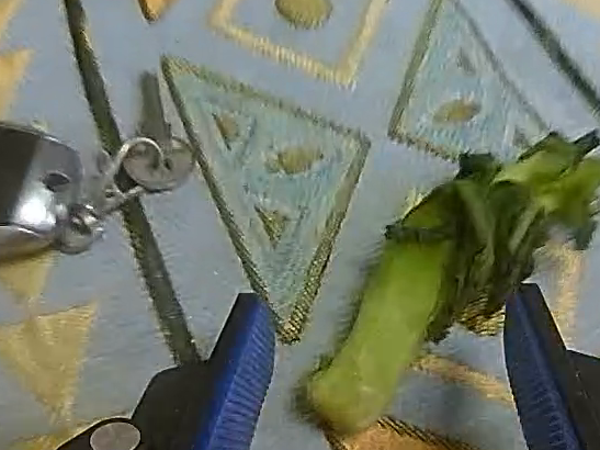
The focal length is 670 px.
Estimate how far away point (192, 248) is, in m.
0.15
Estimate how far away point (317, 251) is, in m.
0.15
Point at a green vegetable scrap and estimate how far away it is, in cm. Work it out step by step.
Location: (461, 249)
Edge pixels: (406, 213), (490, 315)
Size in pixels = √((490 − 406)² + (315 − 213)²) = 132 px
Physical size ≈ 2.9 cm
Distance = focal length × physical size ÷ size in pixels = 670 × 2.9 ÷ 132 = 14.7 cm
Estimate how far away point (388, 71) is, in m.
0.19
